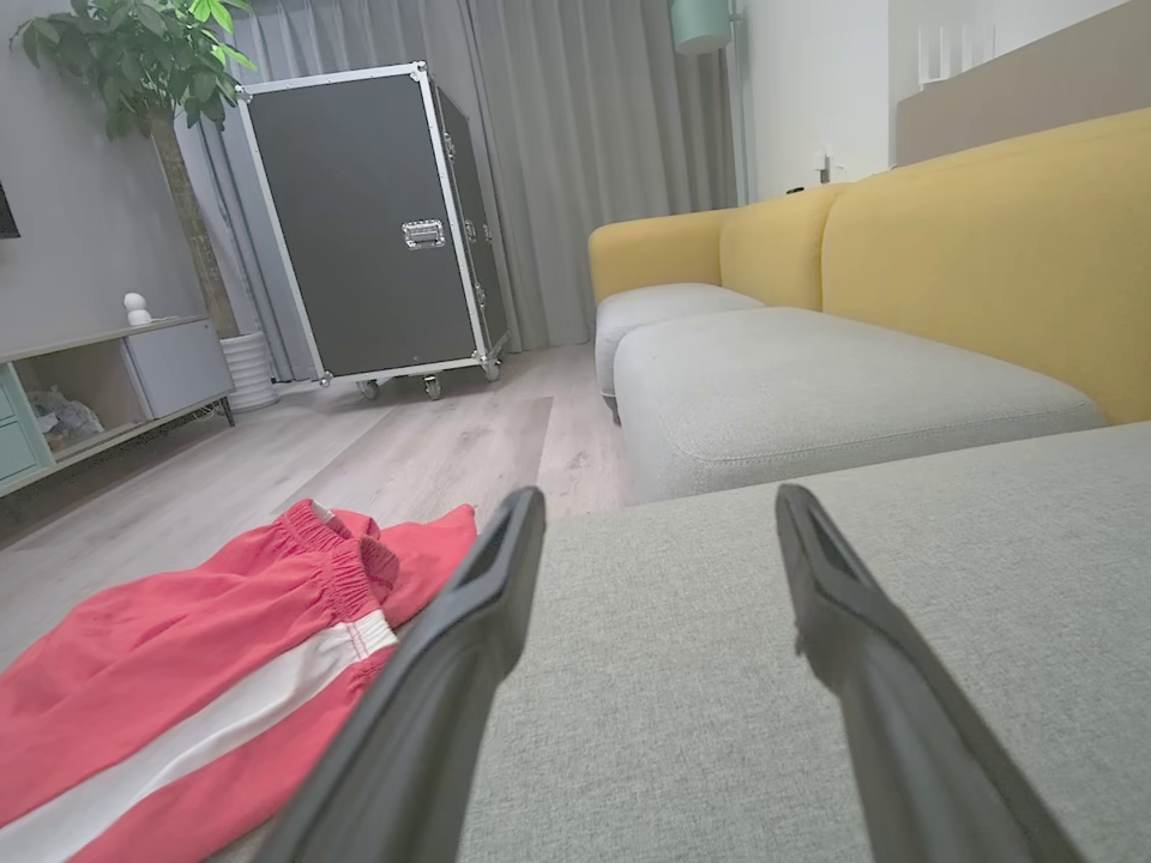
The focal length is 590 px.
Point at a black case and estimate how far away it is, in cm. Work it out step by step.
Position in the image: (369, 228)
Edge pixels: (344, 72), (410, 376)
Apparent span = √((410 − 344)² + (376 − 72)²) = 311 px
Real span ≈ 118.3 cm
Depth = focal length × real span ÷ apparent span = 590 × 118.3 ÷ 311 = 224.4 cm
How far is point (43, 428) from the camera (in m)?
1.835
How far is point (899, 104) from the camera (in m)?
1.734
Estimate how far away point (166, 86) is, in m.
2.435
